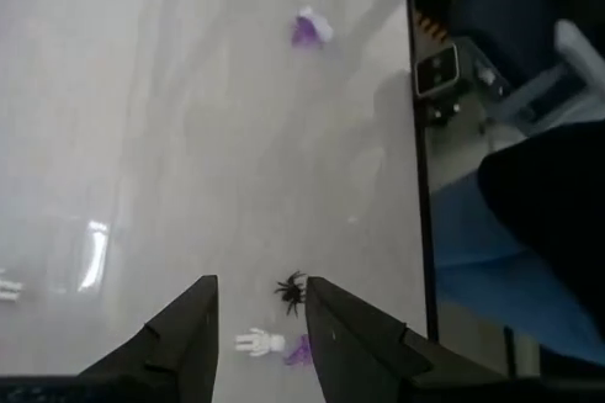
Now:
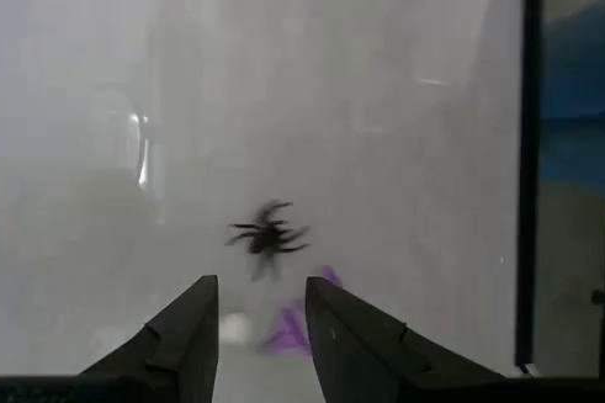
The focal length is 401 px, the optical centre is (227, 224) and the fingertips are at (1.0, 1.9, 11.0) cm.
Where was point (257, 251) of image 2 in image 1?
[287, 299]
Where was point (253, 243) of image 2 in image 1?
[286, 294]
